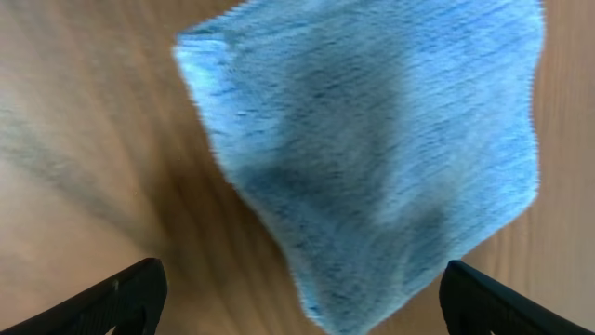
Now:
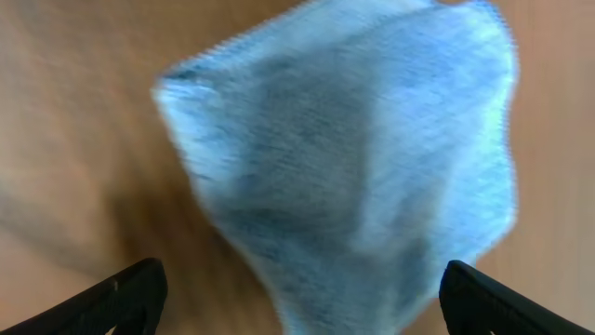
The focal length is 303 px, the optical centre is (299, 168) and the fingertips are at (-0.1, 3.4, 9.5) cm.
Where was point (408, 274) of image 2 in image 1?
[421, 245]
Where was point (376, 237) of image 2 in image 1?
[388, 204]
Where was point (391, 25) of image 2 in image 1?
out of view
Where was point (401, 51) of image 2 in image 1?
[415, 13]
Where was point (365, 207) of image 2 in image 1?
[378, 174]
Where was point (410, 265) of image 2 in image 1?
[423, 236]
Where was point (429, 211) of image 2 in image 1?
[444, 182]
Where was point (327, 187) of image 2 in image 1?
[338, 150]
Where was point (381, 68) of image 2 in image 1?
[394, 31]
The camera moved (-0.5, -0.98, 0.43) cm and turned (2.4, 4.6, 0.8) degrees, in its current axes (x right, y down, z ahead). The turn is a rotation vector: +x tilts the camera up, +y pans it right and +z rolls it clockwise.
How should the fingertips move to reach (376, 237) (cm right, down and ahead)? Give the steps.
In image 1: (388, 204)
Lens distortion: small
With the camera's turn undone = (388, 204) rotated by (-2.4, -4.6, -0.8) degrees = (363, 215)
Disparity in y = 215 − 237 = -22 px
Pixels from centre = 215 − 168 = 47 px
Depth = (focal length × move down − pixels from centre × move ahead) ÷ disparity = (303 × (-0.98) − 47 × 0.43) ÷ (-22) = (-296.94 − 20.21) ÷ (-22) = -317.15 ÷ (-22) = 14.4 cm
Right of the camera = (x − centre x) × depth ÷ focal length = (376 − 299) × 14.4 ÷ 303 = 3.7 cm
Down from the camera = (y − centre y) × depth ÷ focal length = (237 − 168) × 14.4 ÷ 303 = 3.3 cm
From the fingertips = (right, down, depth) − fingertips = (3.7, 3.3, 14.4) − (-0.1, 3.4, 9.5) = (3.8, -0.1, 4.9) cm
Between the fingers? no
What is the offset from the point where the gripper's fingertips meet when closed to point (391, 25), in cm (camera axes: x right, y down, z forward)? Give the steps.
In image 1: out of view, so can't triangulate
Depth by eye ≈ 11.8 cm
Right of the camera = (x − centre x) × depth ÷ focal length = (391 − 299) × 11.8 ÷ 303 = 3.6 cm
Down from the camera = (y − centre y) × depth ÷ focal length = (25 − 168) × 11.8 ÷ 303 = -5.6 cm
From the fingertips = (right, down, depth) − fingertips = (3.6, -5.6, 11.8) − (-0.1, 3.4, 9.5) = (3.7, -9.0, 2.3) cm
Between the fingers? no
